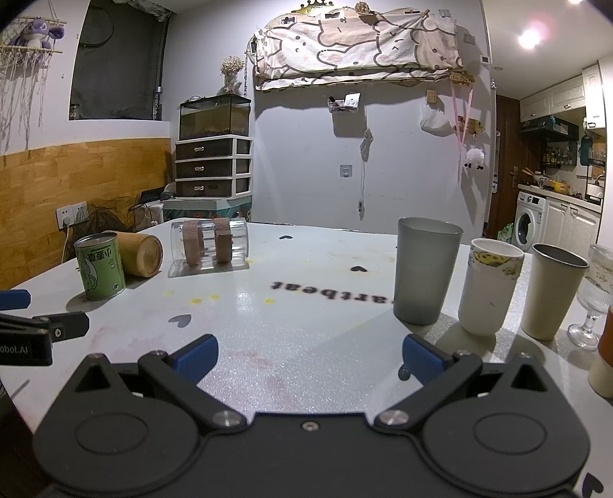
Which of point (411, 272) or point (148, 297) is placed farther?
point (148, 297)

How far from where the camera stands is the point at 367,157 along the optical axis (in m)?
1.191

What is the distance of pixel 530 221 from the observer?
7.368 ft

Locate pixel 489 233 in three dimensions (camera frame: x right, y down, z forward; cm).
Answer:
(209.1, -38.0, 290.0)

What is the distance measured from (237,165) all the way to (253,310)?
103.7cm

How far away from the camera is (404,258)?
0.982ft

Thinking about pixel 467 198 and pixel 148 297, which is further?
pixel 467 198

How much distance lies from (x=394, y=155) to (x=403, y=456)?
4.169ft

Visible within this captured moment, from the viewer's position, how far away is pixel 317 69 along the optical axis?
1.056 metres

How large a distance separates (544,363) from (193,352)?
13.01 inches

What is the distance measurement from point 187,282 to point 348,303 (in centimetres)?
24.2

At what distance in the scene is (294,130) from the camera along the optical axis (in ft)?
4.041

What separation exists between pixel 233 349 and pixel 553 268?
354 millimetres

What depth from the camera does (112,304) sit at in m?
0.327

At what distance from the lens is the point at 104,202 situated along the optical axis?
1.060m

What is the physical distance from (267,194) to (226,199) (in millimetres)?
256

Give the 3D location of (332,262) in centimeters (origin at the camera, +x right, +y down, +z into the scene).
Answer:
(3.4, -0.7, 50.2)

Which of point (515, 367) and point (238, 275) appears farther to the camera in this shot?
point (238, 275)

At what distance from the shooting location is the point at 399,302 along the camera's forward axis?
1.058 feet

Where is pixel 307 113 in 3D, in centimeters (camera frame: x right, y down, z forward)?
(-2.6, -70.3, 118.5)

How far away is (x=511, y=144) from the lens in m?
2.518

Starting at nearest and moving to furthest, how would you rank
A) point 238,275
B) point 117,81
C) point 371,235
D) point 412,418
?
point 412,418 → point 238,275 → point 371,235 → point 117,81

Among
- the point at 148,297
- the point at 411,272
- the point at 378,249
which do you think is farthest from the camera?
the point at 378,249
